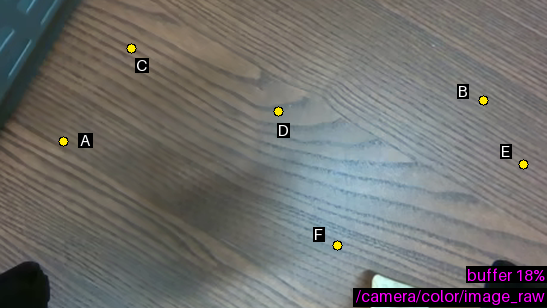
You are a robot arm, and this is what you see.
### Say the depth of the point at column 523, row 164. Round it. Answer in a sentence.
The point at column 523, row 164 has a depth from the camera of 30cm.

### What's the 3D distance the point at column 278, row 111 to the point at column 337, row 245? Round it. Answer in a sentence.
The vector from the point at column 278, row 111 to the point at column 337, row 245 has a length of 11cm.

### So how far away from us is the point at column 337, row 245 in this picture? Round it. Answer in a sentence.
Measured from the camera, the point at column 337, row 245 is 29cm away.

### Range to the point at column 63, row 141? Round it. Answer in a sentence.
The point at column 63, row 141 sits 27cm from the camera.

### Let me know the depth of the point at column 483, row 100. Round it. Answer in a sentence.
The picture puts the point at column 483, row 100 at a depth of 30cm.

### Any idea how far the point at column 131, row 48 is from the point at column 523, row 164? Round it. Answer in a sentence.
Measured in 3D, the distance from the point at column 131, row 48 to the point at column 523, row 164 is 31cm.

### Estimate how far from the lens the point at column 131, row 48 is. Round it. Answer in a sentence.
The estimated depth of the point at column 131, row 48 from the camera is 28cm.

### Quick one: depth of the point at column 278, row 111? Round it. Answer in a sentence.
From the lens, the point at column 278, row 111 is about 29cm away.

